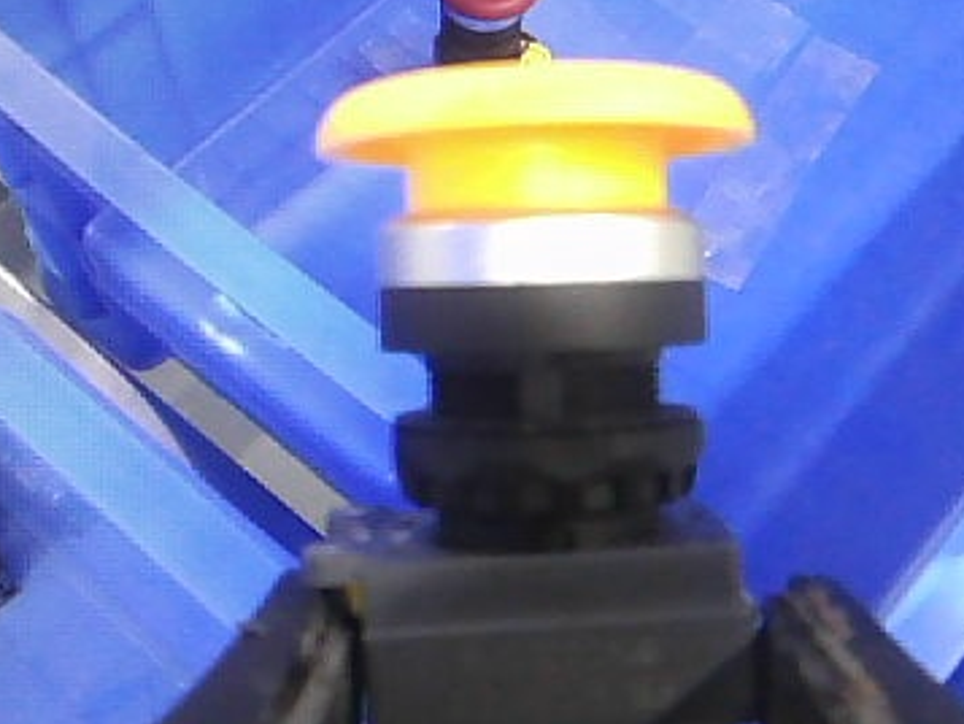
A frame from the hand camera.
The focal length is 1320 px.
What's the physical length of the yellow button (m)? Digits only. 0.036
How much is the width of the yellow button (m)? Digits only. 0.011
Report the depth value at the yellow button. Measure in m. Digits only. 0.105
